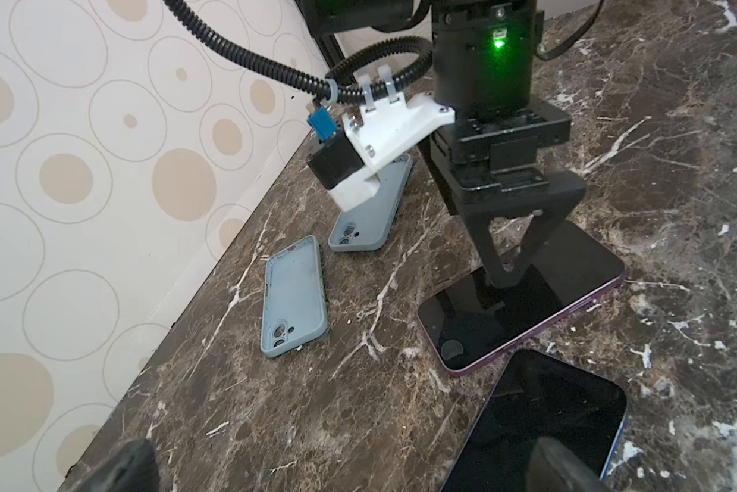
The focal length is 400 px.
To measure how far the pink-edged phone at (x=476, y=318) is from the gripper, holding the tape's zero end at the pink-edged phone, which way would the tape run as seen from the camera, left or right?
left
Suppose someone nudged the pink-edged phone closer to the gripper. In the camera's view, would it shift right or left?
left
